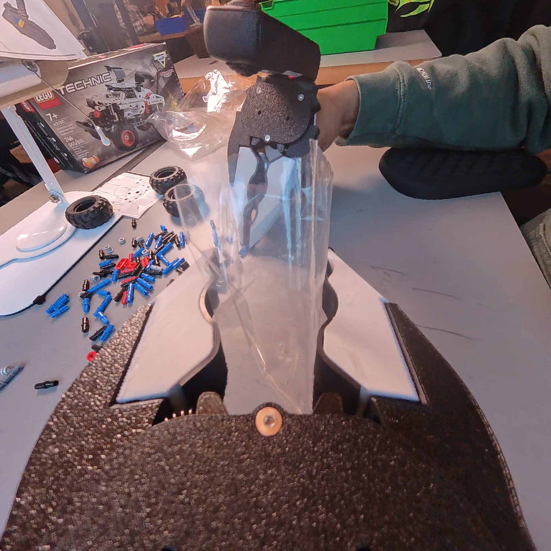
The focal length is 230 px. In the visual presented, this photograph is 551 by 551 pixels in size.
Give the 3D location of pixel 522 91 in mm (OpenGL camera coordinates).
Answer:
(271, 201, -253)

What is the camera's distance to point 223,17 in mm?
136

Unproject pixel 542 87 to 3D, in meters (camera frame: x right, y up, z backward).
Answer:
(0.288, 0.203, -0.250)

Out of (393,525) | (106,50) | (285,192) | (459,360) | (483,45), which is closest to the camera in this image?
(393,525)

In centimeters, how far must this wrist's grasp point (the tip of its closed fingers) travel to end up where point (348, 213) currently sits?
17.7

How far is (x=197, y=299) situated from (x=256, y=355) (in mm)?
114

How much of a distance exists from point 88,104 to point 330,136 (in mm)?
441

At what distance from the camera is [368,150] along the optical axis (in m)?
0.382

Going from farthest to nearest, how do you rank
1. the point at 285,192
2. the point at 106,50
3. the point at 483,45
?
the point at 483,45
the point at 106,50
the point at 285,192

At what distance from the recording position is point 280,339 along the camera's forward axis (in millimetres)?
94

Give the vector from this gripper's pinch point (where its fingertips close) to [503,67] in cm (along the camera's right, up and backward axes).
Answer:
(24.6, 21.0, -9.6)

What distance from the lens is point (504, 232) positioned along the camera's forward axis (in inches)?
9.46

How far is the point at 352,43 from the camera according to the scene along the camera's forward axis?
0.561 m

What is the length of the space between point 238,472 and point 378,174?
1.243 feet

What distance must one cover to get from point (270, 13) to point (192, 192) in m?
0.577

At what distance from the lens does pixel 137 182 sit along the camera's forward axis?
0.397m

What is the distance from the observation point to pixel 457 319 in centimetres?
18.9

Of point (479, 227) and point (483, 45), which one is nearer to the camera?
point (479, 227)

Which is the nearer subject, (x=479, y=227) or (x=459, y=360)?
(x=459, y=360)

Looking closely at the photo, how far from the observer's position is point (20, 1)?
24.9 centimetres

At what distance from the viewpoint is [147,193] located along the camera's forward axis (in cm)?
37.4

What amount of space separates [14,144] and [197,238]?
2.099 meters

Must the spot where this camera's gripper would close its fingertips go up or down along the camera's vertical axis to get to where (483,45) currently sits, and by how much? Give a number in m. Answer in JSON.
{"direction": "up", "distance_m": 0.663}

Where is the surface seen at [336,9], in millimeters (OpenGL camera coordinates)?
(137, 599, -521)

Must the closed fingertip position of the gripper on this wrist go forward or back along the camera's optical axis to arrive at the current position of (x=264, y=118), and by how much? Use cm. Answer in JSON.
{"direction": "forward", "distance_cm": 7.1}

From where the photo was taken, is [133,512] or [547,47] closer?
[133,512]

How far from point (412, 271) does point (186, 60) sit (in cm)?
101.8
